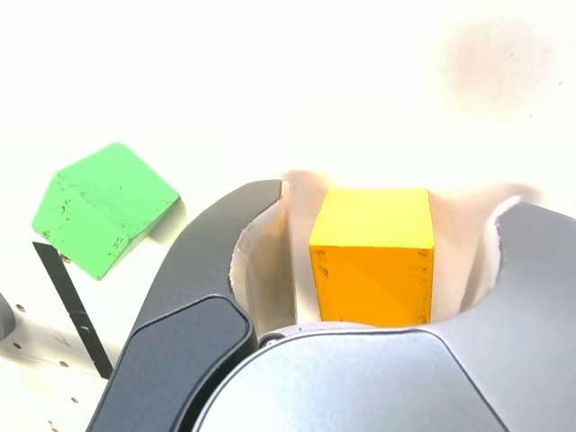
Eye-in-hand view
Behind the yellow cube at (371,256), at a greater camera distance, sits the surface at (290,121), by 27 mm.
Behind the surface at (572,114), at a greater camera distance, sits the surface at (165,27), by 23 mm.
Behind the surface at (337,283), at a greater camera distance, sits the surface at (29,378), by 237 mm.
The surface at (29,378) and the surface at (483,175) sit about 450 mm from each other.
The camera is separated from the surface at (483,175) by 132 mm.
The yellow cube at (371,256) and the surface at (572,114) sit about 81 mm from each other.
